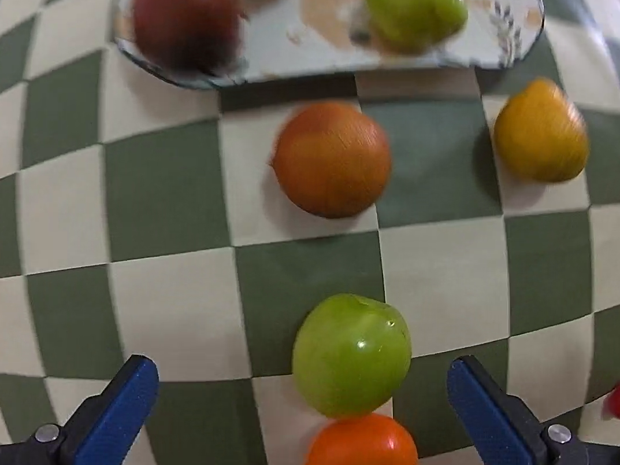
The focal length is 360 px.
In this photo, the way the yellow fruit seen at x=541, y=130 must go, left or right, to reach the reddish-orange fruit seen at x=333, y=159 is left.
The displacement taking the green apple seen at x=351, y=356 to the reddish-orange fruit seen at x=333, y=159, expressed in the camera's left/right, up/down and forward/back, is 8 mm left, 81 mm up and 8 mm back.
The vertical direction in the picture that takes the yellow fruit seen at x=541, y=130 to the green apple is down.
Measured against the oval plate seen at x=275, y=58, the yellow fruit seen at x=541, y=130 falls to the right in the image.
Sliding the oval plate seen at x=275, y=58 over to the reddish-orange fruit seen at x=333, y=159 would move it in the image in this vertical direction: down.
